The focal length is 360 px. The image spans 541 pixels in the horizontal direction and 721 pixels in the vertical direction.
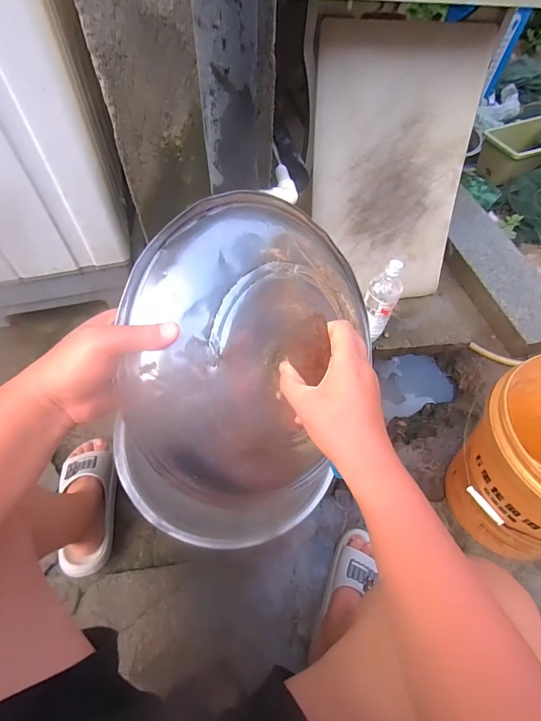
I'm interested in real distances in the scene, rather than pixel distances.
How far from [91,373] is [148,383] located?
0.05 m

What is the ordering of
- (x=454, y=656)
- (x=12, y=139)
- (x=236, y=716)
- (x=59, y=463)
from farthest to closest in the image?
(x=59, y=463)
(x=12, y=139)
(x=236, y=716)
(x=454, y=656)

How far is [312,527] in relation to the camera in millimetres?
844

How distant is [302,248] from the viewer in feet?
1.29

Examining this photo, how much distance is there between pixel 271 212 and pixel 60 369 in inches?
9.87

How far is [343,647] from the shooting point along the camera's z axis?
1.227 ft

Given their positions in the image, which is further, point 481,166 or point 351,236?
point 481,166

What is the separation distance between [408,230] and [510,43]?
5.572 ft

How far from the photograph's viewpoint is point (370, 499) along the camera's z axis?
29.6 centimetres

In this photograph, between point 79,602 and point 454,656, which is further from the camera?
point 79,602

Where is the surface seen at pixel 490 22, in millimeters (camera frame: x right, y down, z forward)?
(422, -650, 698)

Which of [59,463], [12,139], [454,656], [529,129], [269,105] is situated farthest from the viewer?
[529,129]

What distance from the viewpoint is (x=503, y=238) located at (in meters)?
1.31

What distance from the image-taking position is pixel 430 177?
33.90 inches

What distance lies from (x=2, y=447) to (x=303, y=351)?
0.26 metres

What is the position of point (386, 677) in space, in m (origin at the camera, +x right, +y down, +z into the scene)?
(0.098, 0.269, 0.308)

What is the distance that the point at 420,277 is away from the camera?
991 millimetres

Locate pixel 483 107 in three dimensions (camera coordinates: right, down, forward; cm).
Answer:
(108.8, -129.5, 185.7)

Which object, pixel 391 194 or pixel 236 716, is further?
pixel 391 194

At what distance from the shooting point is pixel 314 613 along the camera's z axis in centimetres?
73.8

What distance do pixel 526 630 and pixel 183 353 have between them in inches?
15.25

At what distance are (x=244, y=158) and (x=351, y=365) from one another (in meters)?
0.43

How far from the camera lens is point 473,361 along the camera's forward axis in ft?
3.82
